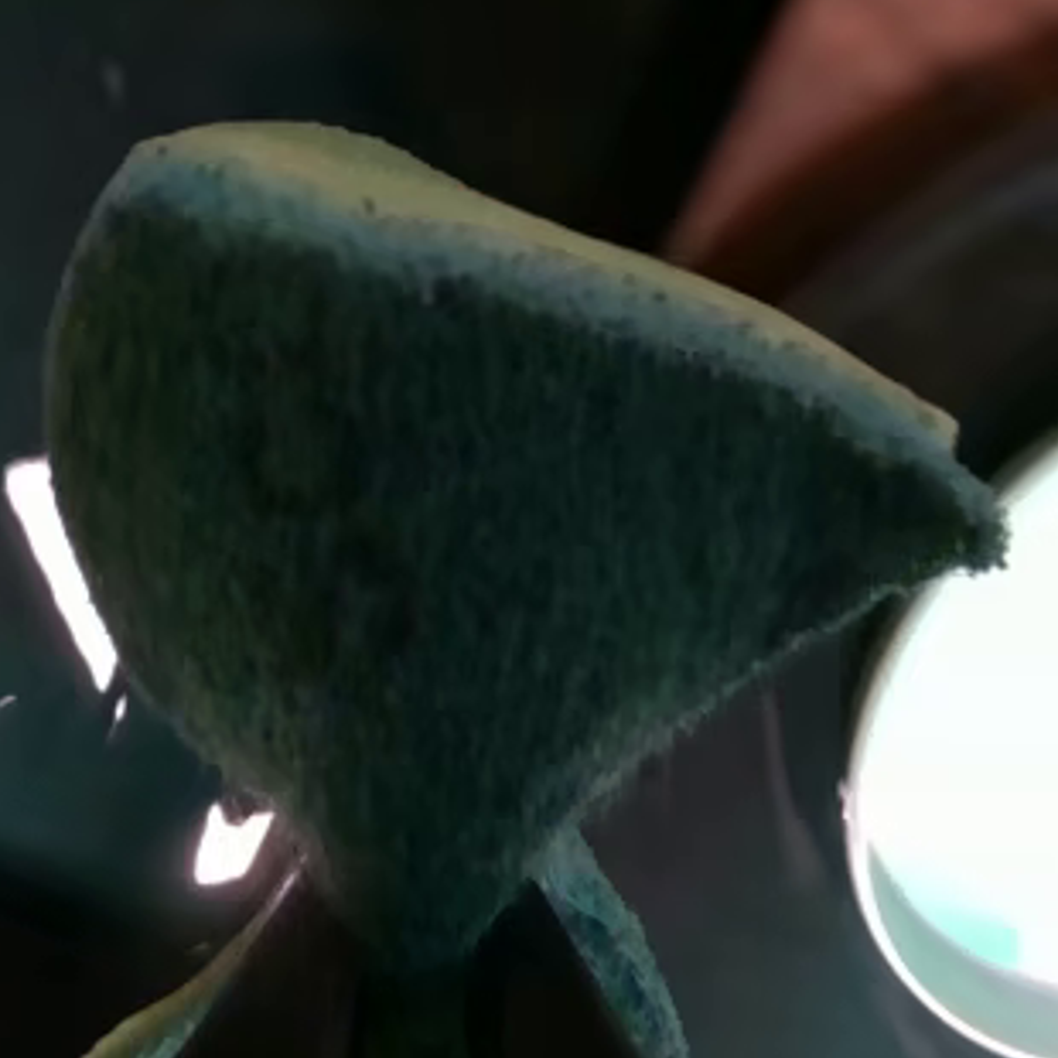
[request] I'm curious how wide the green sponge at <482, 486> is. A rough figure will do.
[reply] around 0.05 metres
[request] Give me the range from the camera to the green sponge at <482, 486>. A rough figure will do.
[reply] around 0.07 metres
